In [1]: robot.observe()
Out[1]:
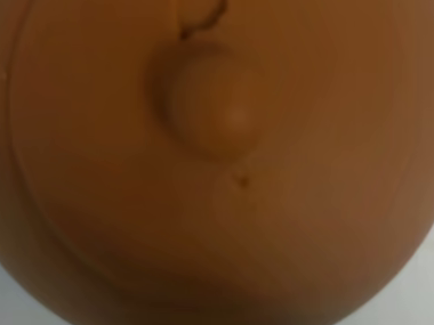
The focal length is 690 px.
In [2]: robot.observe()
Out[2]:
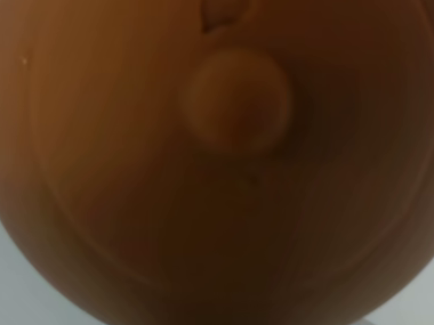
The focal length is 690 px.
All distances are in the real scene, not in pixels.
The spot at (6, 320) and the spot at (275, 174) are 36.2 cm apart.
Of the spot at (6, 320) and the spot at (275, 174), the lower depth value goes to the spot at (275, 174).
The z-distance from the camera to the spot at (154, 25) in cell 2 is 9.2 cm.
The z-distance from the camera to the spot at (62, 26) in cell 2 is 9.4 cm.
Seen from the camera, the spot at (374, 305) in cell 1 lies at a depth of 20.1 cm.
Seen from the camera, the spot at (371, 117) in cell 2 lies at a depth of 9.6 cm.
